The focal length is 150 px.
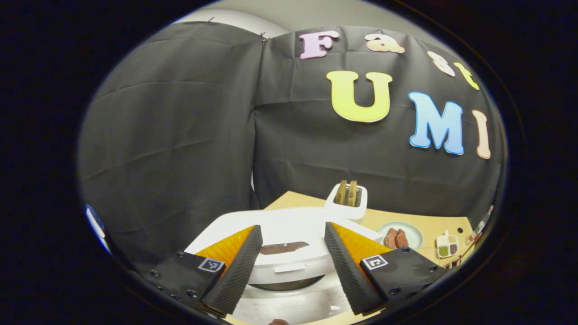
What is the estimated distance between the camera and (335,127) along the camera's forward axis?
2.317 feet

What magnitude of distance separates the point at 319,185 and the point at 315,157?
0.18m

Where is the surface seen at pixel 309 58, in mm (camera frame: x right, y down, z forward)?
(123, -766, 670)

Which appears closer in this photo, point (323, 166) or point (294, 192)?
point (323, 166)

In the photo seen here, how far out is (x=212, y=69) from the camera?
60.9 cm

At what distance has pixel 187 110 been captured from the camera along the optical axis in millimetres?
579

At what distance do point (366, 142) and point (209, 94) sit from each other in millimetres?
923

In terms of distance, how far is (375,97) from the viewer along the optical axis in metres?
0.56

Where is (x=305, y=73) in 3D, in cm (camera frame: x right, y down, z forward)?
(9.4, -63.3, 71.6)

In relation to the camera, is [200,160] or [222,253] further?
[200,160]

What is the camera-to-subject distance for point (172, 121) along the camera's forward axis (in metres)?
0.53

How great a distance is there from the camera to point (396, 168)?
577 mm

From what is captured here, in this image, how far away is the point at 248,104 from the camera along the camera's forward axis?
0.89m

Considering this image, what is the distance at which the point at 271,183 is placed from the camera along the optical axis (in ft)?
3.35

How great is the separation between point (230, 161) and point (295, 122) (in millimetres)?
491

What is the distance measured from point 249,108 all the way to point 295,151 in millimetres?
472

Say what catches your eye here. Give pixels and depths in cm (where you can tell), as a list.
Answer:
- white rice cooker (289, 234)
- chopstick holder (347, 204): 45.4 cm
- wooden table (433, 225)
